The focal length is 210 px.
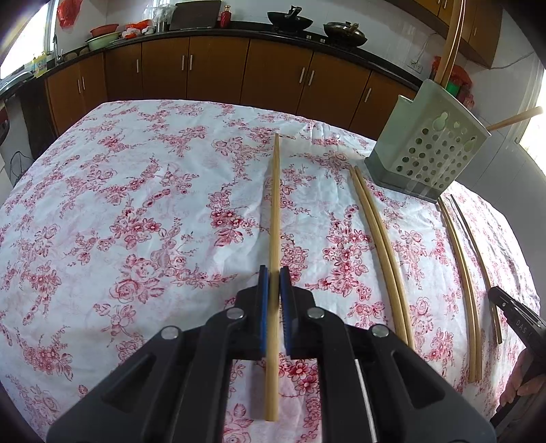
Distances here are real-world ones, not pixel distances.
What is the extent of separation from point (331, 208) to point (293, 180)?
0.044 metres

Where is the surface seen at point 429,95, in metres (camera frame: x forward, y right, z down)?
(0.128, 0.150, -0.120)

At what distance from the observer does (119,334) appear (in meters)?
0.084

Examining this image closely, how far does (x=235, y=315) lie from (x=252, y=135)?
0.213 meters

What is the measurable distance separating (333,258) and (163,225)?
12.6 cm

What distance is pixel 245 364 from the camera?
93mm

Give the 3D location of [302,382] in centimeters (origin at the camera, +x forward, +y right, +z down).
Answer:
(9.1, 1.7, 8.9)

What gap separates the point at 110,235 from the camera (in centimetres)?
12.0

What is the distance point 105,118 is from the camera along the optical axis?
0.222m

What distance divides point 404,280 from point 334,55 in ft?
4.241

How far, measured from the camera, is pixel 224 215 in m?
0.153

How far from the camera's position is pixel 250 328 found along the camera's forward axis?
0.068m

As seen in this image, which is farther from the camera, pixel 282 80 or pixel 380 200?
pixel 282 80

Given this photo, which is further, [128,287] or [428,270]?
[428,270]

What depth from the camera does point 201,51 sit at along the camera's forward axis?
902 mm

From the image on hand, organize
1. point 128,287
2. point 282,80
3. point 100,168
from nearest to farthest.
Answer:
point 128,287, point 100,168, point 282,80

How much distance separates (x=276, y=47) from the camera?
894 mm

